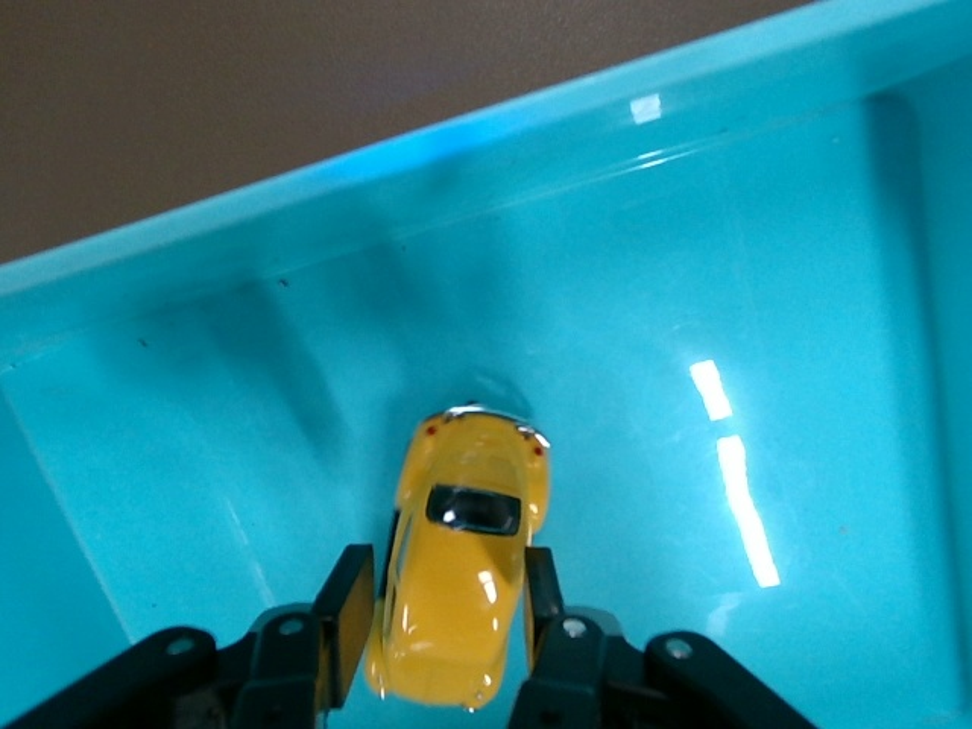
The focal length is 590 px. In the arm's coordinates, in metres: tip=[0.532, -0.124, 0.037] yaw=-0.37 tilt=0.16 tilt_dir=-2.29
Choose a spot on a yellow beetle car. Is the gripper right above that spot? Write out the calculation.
Yellow beetle car: pixel (474, 486)
Spot straight below the gripper: (451, 580)
Gap right in the picture ≈ 0.007 m
Gap up in the picture ≈ 0.027 m
Picture right, in the arm's axes = (cos(yaw), sin(yaw)) = (cos(-0.37), sin(-0.37)) = (0.932, -0.362)
Picture up, in the arm's axes = (-sin(yaw), cos(yaw)) = (0.362, 0.932)
Move = gap right · picture right + gap up · picture up = 0.007 · (0.932, -0.362) + 0.027 · (0.362, 0.932) = (0.016, 0.023) m
Target = tip + move = (0.532, -0.124) + (0.016, 0.023) = (0.548, -0.101) m
Distance to move = √(0.016² + 0.023²) = 0.028 m
Lined up (within 0.02 m)? 0.028 ≥ 0.02, so no
